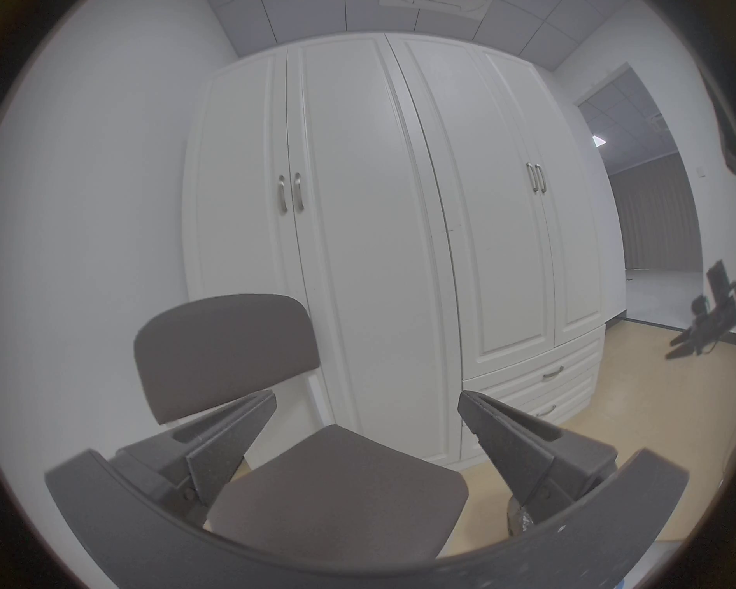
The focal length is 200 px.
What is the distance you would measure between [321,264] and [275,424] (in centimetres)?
51.9

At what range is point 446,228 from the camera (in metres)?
0.516

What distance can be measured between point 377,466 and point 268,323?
36.8cm

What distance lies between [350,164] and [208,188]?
451mm

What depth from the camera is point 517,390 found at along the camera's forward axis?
0.562m

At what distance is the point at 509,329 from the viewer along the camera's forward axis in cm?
54.6

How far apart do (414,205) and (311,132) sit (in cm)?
37.4

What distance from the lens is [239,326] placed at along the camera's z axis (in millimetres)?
361

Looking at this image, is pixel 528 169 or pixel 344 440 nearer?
pixel 344 440

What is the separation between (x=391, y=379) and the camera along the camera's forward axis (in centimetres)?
54.2

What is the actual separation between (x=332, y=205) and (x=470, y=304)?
46.5 cm

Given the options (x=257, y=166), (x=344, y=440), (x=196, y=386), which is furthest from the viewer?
(x=257, y=166)

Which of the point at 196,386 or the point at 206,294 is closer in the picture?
the point at 196,386

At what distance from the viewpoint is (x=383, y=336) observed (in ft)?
1.742

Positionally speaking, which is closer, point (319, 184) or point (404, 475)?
point (404, 475)

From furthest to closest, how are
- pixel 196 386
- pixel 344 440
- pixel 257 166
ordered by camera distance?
pixel 257 166 > pixel 344 440 > pixel 196 386

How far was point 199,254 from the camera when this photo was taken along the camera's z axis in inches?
19.52

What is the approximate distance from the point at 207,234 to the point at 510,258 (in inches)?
36.06

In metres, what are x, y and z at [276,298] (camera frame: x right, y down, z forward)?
(-0.209, 0.009, 0.436)

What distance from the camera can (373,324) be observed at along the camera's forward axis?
527 mm

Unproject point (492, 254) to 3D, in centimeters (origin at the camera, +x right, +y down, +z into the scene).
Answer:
(36.2, -11.6, 52.5)

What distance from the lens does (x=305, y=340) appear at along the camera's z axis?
466 millimetres

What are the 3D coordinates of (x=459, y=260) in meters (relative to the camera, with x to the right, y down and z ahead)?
(0.251, -0.093, 0.523)
